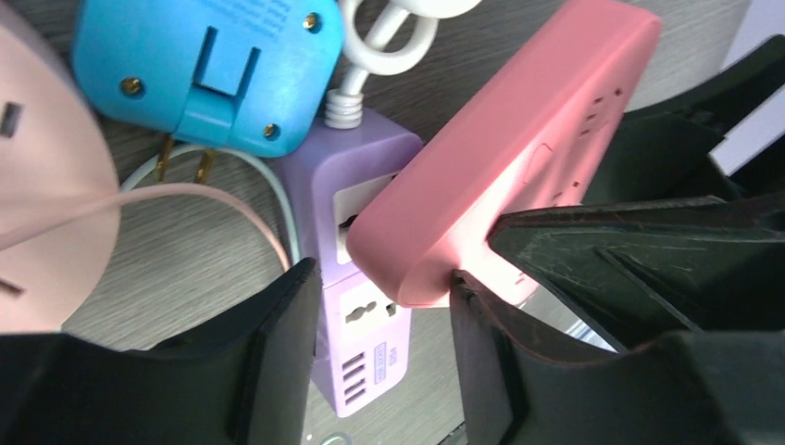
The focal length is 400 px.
Which is nearer to the fingertips of the gripper, the blue plastic plug adapter or the purple plastic power strip?
The purple plastic power strip.
Figure out the distance from the fingertips to the pink charger located at x=511, y=158. Round it. Write numbers in words.
Six centimetres.
